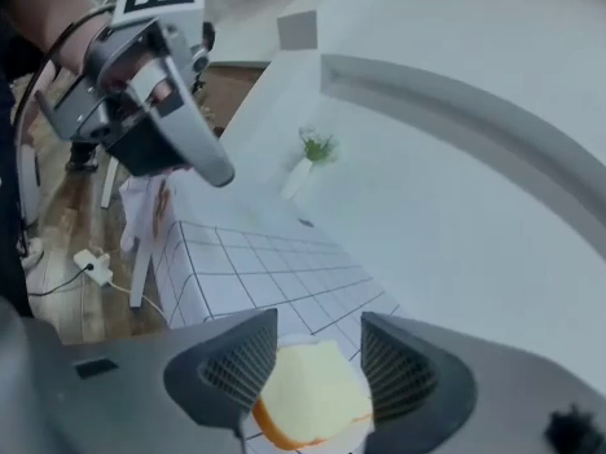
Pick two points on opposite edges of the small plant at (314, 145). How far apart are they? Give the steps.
Real size ≈ 14.7 cm
Opposite edges: (302, 141), (333, 153)
Size in pixels = √((333 - 302)² + (153 - 141)²) = 33 px
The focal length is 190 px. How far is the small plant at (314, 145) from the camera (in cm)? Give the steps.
Depth = focal length · real size / size in pixels = 190 · 14.7 / 33 = 84.6 cm
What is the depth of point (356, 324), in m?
0.374
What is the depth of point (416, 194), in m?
0.665
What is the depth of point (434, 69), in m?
0.542
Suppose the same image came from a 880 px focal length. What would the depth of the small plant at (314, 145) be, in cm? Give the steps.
Depth = focal length · real size / size in pixels = 880 · 14.7 / 33 = 392.0 cm
